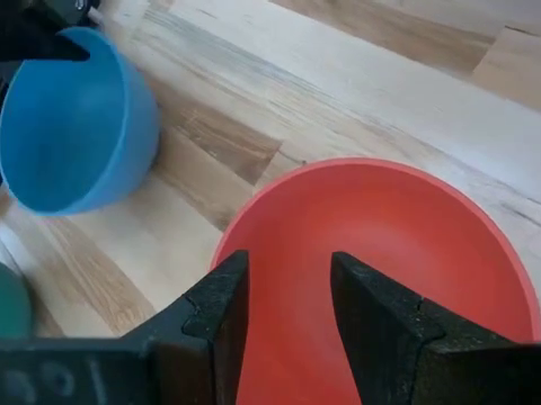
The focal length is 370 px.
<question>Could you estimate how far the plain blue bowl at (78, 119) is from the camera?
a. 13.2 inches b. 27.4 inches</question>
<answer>a.</answer>
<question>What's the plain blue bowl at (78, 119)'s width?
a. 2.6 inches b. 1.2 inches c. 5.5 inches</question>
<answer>c.</answer>
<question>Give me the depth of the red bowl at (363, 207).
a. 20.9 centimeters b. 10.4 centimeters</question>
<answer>a.</answer>
